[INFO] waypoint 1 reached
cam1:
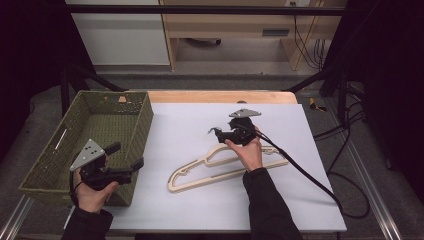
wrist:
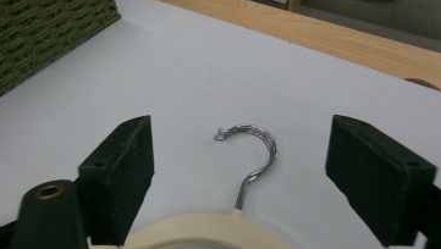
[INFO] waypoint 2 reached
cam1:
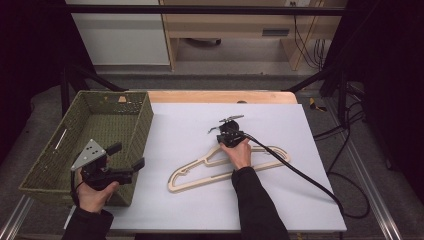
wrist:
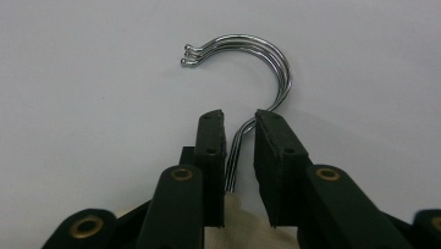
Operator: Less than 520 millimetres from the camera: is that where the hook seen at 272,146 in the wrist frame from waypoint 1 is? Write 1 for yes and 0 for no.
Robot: 1
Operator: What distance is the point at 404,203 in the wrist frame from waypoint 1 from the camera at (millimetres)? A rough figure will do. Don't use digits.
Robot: Seventy millimetres.
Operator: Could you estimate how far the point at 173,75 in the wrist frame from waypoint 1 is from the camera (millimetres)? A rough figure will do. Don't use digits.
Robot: Two hundred eighty-five millimetres.
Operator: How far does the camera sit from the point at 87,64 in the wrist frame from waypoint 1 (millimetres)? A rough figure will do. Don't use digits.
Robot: Three hundred four millimetres.
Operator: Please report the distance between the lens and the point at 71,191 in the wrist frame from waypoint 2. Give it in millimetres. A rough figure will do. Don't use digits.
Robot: One hundred fourteen millimetres.
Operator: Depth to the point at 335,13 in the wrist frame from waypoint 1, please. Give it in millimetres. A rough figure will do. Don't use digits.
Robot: One thousand three hundred seventy-one millimetres.
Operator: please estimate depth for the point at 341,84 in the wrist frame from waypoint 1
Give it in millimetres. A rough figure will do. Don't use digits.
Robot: Two hundred sixty-six millimetres.
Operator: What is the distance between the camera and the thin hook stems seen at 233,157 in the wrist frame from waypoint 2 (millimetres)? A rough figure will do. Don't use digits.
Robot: One hundred fourteen millimetres.
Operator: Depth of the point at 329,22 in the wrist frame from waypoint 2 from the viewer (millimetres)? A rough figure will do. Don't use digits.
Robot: One hundred forty millimetres.
